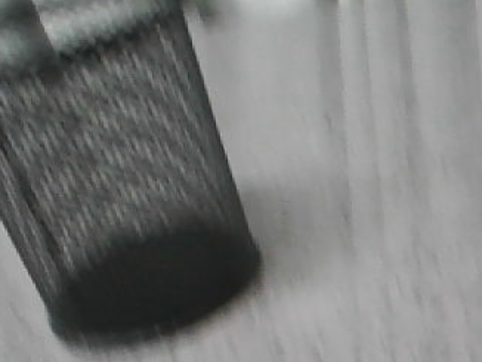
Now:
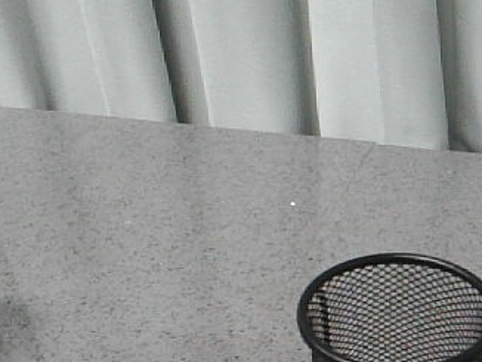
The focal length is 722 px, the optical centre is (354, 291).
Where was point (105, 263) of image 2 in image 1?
out of view
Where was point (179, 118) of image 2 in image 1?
out of view
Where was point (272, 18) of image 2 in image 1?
out of view
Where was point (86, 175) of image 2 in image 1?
out of view
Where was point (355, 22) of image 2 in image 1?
out of view
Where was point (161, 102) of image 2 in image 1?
out of view
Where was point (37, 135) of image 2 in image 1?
out of view
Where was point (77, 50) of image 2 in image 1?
out of view
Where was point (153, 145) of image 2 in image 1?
out of view
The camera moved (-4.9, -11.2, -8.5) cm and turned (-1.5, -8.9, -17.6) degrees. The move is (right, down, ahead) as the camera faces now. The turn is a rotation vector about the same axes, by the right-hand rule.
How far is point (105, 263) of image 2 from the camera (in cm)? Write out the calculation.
Same point in image 1: out of view, so can't triangulate
Estimated depth ≈ 53.2 cm
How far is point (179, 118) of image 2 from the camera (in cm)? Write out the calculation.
Same point in image 1: out of view, so can't triangulate
Estimated depth ≈ 77.1 cm
